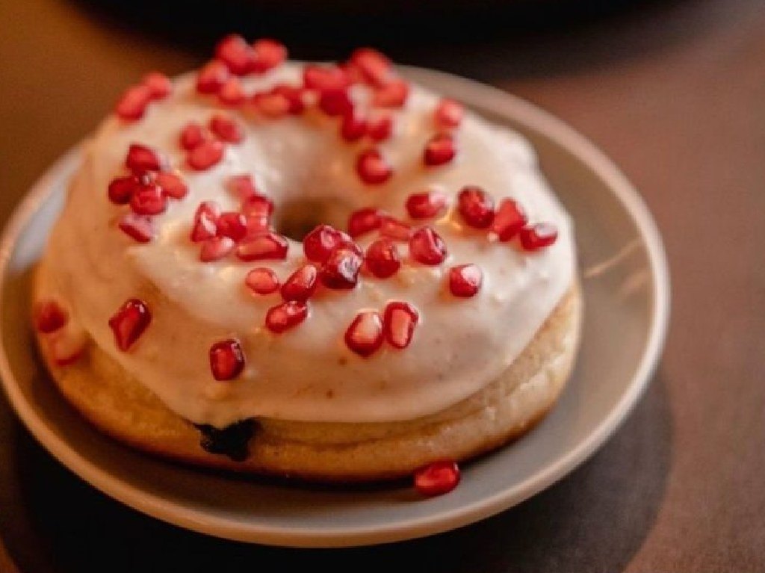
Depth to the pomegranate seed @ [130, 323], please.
26 cm.

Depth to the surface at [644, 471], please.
28 cm.

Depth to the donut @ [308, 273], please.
26 cm.

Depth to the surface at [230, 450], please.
25 cm.

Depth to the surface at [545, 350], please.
27 cm.

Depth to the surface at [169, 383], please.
25 cm.

